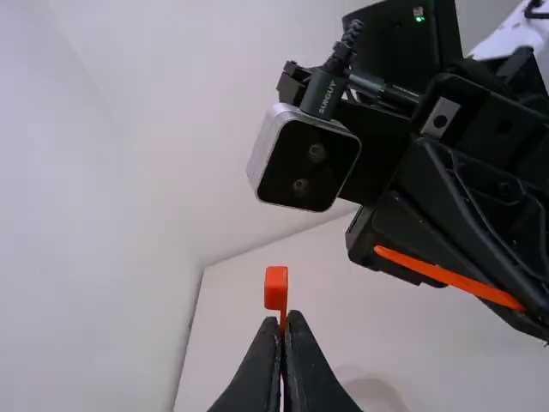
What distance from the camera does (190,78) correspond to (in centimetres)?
81.9

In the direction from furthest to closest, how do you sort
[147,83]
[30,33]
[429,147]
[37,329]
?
[147,83], [30,33], [37,329], [429,147]

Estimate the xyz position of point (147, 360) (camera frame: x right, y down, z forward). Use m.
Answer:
(-0.250, 0.280, 0.617)

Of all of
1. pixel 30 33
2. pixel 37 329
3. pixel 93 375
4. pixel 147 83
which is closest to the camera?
pixel 37 329

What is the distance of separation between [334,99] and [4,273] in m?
0.487

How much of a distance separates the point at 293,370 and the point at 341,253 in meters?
0.789

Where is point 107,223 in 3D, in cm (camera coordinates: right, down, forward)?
(-35.0, 2.9, 67.0)

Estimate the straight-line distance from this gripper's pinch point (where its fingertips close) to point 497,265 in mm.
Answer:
68

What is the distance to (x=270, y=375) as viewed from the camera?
62 millimetres

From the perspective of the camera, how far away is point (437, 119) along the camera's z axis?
157 mm

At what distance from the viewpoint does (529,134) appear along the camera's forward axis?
0.486 ft

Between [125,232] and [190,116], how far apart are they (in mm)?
335

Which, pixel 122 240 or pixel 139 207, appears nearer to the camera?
pixel 122 240

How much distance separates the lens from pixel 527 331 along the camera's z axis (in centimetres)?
9.3

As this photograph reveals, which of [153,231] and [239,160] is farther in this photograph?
[239,160]

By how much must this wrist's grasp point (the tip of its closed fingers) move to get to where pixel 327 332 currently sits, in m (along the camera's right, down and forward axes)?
(0.085, 0.198, 0.536)

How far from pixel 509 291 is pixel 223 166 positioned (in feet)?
2.822

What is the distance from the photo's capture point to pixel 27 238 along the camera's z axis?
478 millimetres

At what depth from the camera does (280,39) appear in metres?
0.794

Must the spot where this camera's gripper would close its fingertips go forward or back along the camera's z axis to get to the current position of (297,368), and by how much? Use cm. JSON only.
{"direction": "back", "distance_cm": 3.1}

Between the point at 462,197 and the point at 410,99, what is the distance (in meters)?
0.084

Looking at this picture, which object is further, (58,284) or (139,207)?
(139,207)

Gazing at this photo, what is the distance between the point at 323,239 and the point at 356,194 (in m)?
0.749

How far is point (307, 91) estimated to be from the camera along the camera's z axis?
0.145m

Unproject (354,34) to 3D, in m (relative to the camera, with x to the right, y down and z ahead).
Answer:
(0.030, -0.072, 0.138)

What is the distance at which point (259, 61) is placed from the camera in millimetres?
811

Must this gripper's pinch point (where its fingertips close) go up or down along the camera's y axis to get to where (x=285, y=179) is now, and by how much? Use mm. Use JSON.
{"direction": "up", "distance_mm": 48}
